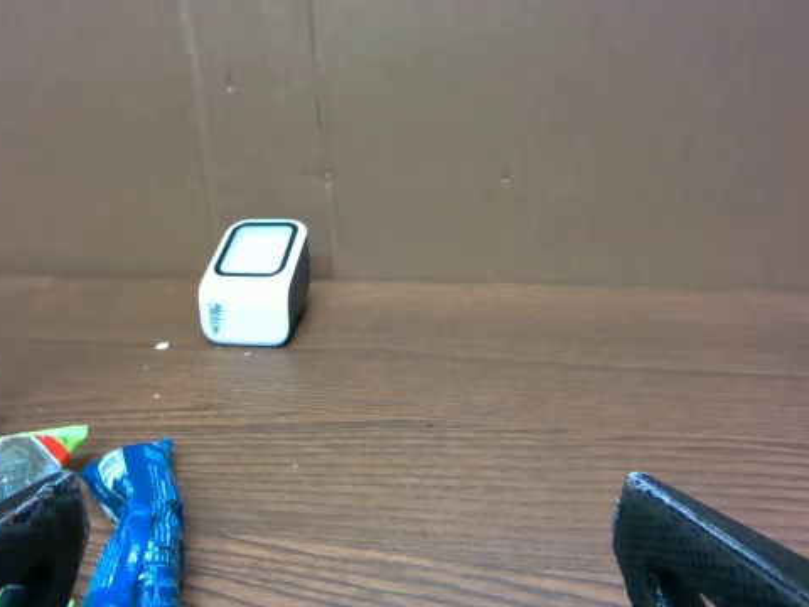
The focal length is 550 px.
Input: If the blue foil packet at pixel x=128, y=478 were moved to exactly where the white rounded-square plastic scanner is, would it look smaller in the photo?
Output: Yes.
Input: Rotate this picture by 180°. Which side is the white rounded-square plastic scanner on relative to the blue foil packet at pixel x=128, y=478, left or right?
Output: Left.
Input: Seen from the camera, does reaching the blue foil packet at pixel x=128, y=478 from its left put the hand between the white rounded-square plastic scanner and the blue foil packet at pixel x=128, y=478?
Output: No.
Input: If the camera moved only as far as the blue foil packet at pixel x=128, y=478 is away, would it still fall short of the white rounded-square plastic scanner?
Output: Yes.
